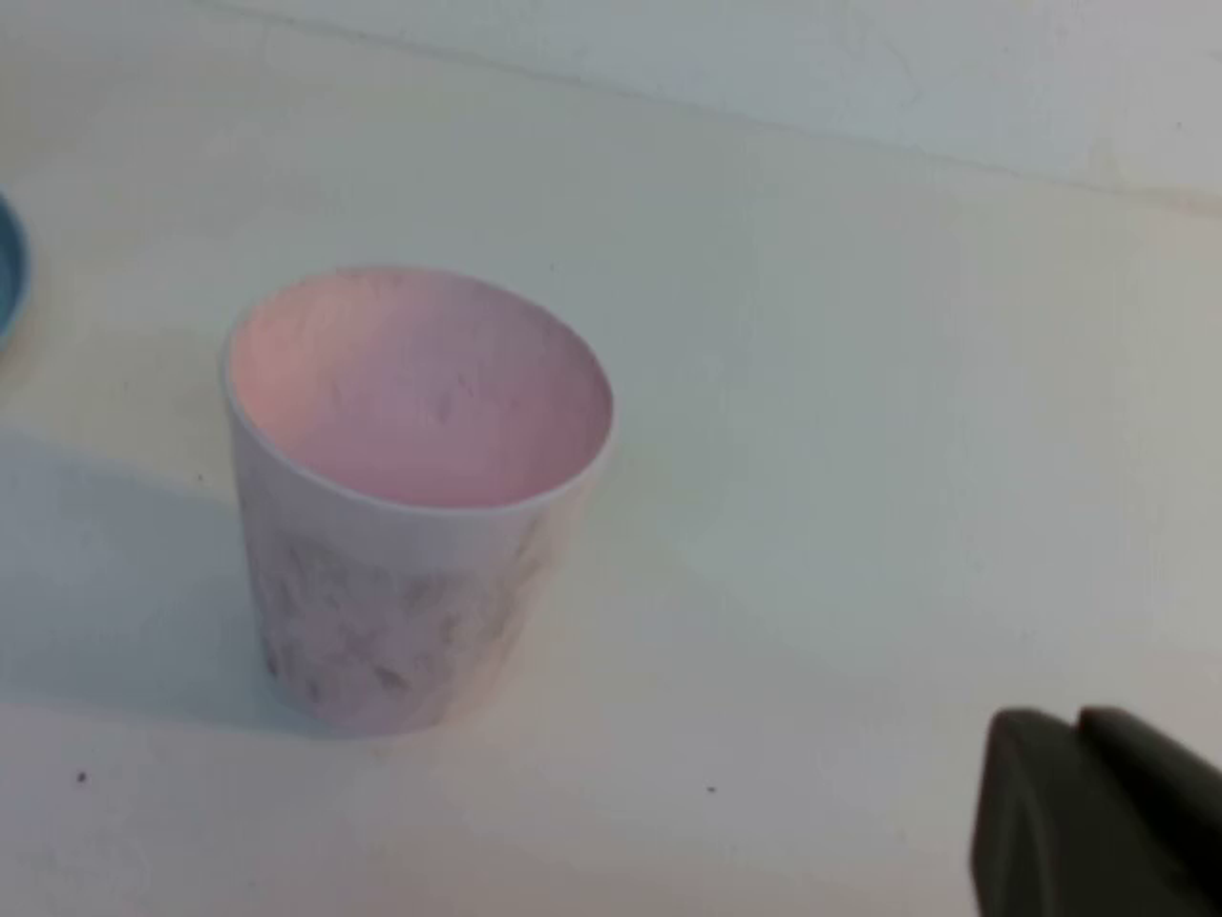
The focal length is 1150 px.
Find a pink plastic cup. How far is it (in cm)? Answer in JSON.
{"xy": [417, 545], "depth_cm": 21.3}
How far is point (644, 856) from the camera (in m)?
0.262
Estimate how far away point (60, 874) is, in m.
0.230
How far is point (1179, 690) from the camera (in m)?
0.337
